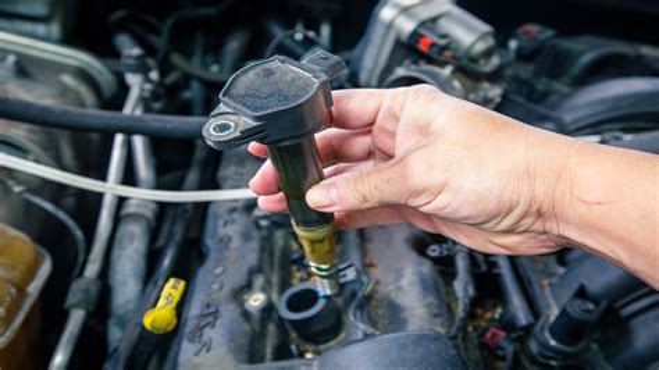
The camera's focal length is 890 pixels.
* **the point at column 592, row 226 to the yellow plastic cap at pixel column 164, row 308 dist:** 32.6 centimetres
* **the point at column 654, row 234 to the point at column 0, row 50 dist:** 64.8 centimetres
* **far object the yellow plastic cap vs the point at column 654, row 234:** the yellow plastic cap
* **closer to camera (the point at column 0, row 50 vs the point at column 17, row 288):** the point at column 17, row 288
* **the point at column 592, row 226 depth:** 60.7 centimetres
